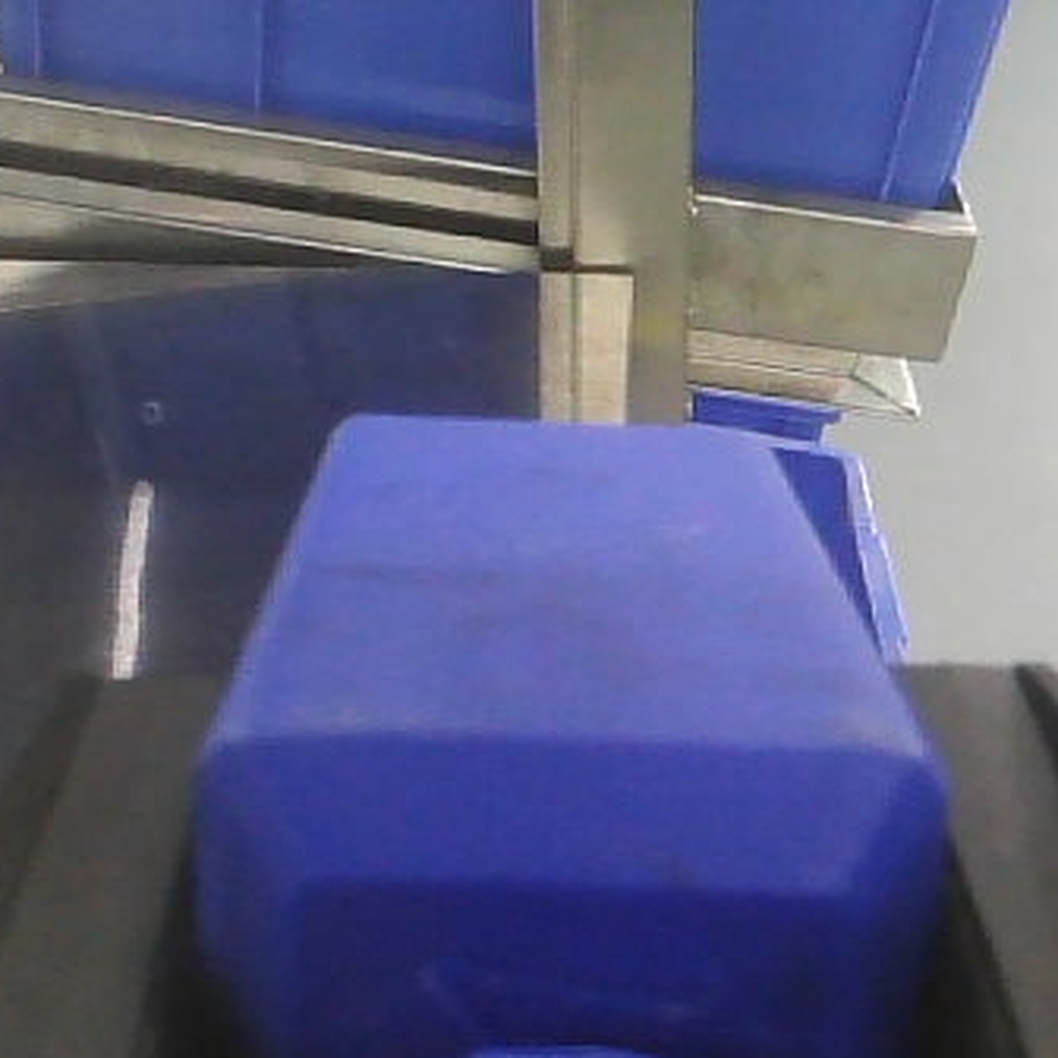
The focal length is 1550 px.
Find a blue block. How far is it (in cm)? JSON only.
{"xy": [568, 766], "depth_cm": 7.9}
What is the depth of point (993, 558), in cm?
165.2
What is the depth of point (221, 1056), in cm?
8.4
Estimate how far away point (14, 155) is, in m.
0.70
